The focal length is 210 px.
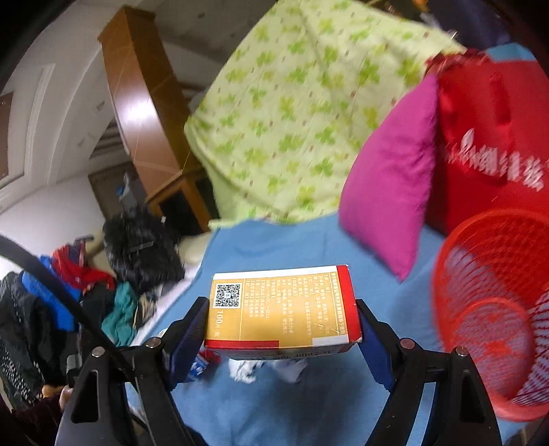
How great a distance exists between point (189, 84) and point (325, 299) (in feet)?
13.37

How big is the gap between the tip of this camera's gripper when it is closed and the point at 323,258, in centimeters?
39.3

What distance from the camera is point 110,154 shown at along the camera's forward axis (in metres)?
3.23

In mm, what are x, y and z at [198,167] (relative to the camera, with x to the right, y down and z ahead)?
(-478, -454, 1160)

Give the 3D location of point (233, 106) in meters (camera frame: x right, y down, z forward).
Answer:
(-0.246, -0.766, 0.988)

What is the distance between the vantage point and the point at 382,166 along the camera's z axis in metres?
0.34

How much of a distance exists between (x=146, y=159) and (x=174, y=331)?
4.528 ft

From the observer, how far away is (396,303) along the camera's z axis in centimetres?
29.3

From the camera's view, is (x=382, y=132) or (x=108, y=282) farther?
(x=108, y=282)

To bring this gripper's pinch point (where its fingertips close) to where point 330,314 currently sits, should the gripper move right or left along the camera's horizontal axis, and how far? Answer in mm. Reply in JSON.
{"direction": "right", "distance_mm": 25}

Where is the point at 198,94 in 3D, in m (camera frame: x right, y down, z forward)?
(-1.540, -2.871, 3.145)

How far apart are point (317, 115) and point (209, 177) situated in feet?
2.37

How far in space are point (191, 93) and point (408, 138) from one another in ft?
13.79

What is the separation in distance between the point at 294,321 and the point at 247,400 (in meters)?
0.25

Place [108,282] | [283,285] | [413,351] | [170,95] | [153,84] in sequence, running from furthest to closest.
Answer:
[170,95] → [153,84] → [108,282] → [283,285] → [413,351]

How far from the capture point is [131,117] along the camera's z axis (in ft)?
3.10

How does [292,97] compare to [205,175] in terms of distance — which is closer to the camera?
[292,97]

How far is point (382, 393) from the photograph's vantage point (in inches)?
7.09

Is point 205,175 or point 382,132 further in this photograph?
point 205,175

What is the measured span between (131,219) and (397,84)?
138.8cm

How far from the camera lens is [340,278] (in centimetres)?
11.0

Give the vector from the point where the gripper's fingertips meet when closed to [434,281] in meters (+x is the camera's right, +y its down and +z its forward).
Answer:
(0.132, -0.004, 0.011)

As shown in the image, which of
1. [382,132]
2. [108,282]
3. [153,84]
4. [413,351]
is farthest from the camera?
[153,84]

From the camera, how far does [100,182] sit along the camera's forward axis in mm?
3258

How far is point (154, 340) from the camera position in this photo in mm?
71

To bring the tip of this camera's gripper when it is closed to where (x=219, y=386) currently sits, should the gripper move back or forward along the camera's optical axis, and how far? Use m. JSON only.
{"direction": "forward", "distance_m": 0.154}

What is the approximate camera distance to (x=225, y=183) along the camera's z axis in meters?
1.17
